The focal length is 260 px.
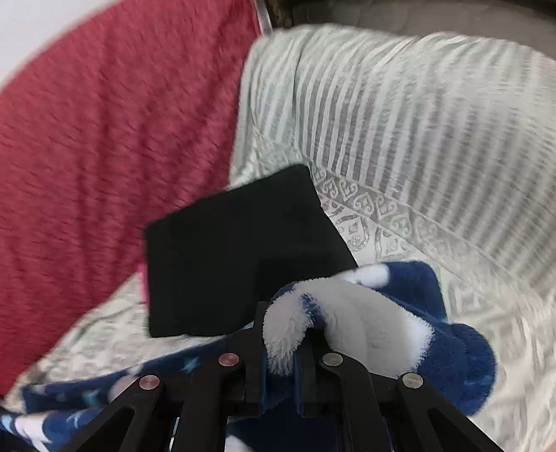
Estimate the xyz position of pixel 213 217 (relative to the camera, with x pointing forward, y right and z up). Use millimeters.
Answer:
(352, -90, 13)

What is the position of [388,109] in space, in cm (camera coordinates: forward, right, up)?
(26.6, 13.1, 14.0)

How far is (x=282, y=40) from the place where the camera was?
372mm

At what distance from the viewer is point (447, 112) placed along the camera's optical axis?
21.0 cm

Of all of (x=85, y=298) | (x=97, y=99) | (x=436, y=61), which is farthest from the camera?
(x=85, y=298)

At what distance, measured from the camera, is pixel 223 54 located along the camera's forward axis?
1.221 feet

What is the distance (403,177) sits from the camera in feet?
0.93

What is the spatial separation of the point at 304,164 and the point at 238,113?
0.15 meters

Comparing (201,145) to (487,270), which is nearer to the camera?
(487,270)

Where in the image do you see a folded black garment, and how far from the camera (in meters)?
[237,250], 0.321 meters

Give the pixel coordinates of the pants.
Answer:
[438,325]

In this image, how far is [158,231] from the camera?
350mm

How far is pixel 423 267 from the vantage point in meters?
0.22

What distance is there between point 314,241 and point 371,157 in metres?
0.13

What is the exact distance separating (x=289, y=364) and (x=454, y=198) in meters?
0.26

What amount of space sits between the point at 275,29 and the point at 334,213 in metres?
0.40

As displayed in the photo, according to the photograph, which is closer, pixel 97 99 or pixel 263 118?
pixel 97 99

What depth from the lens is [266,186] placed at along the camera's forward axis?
0.37m

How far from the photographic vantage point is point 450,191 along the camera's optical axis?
0.24 metres
